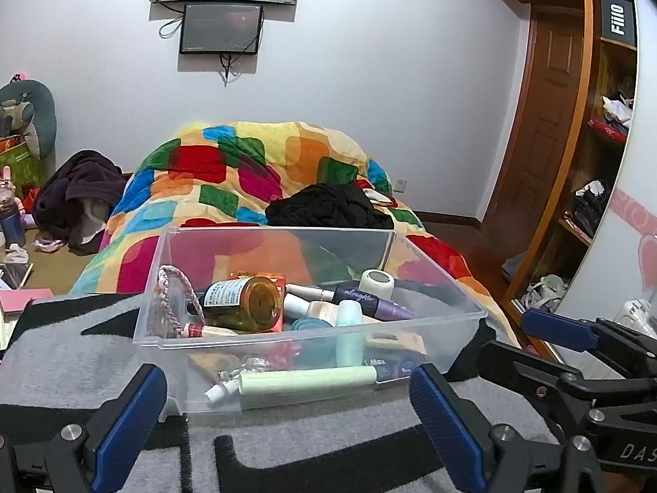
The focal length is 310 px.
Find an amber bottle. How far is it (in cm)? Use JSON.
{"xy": [246, 303], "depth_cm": 21.8}
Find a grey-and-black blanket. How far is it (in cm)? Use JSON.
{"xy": [299, 486], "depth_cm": 15.9}
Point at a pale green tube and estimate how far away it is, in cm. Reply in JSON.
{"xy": [304, 380], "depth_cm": 20.0}
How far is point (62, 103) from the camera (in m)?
1.184
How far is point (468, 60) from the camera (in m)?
1.441
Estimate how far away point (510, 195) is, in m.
1.845
